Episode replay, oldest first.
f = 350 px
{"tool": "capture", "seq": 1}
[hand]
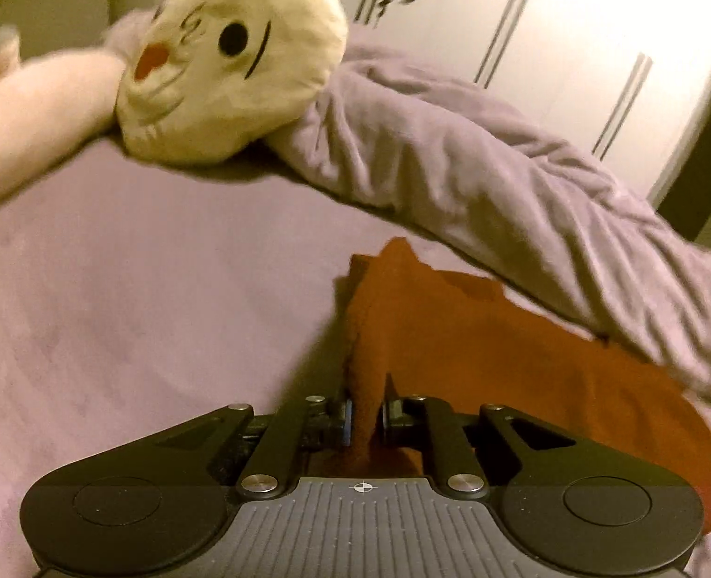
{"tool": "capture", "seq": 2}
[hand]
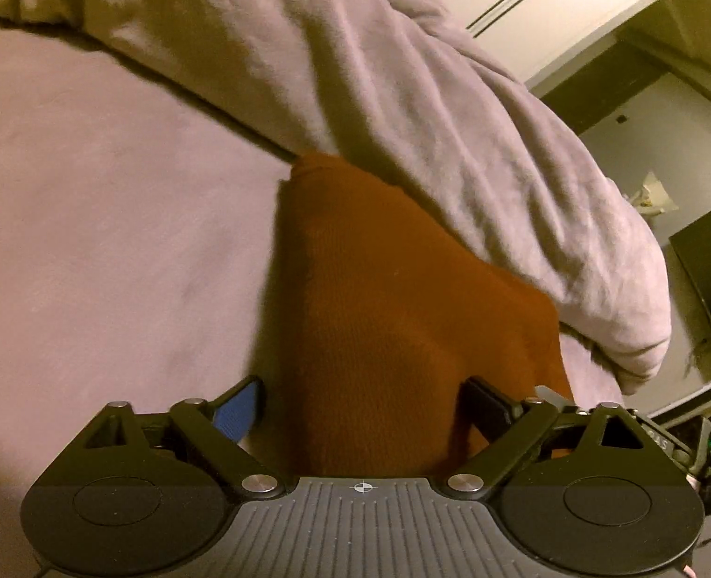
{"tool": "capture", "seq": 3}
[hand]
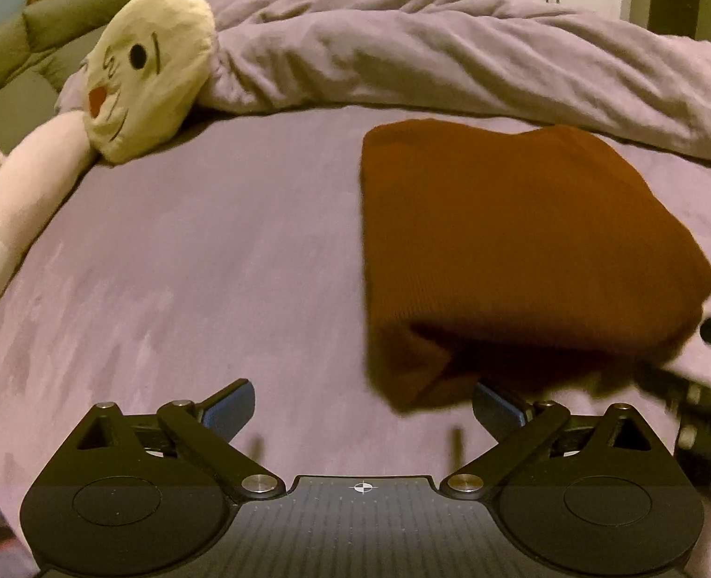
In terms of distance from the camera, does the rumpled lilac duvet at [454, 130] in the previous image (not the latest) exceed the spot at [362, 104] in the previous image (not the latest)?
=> yep
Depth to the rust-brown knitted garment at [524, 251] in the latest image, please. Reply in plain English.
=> It's roughly 15.8 cm from the lens.
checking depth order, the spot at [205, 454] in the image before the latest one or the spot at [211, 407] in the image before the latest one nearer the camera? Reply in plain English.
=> Going with the spot at [205, 454] in the image before the latest one.
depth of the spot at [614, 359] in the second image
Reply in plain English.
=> It's about 49.1 cm away.
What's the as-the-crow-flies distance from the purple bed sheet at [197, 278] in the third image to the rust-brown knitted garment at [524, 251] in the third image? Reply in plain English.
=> Just about 23.0 cm.
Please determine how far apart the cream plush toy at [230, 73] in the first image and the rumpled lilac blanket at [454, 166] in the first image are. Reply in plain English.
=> That's roughly 25.4 cm.
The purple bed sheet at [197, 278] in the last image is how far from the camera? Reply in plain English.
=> The camera is 25.5 cm from the purple bed sheet at [197, 278] in the last image.
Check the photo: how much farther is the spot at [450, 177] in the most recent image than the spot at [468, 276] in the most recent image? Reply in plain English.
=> Looks like 6.5 cm.
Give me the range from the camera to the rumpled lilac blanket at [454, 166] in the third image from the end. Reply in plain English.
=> I'd say 34.9 cm.
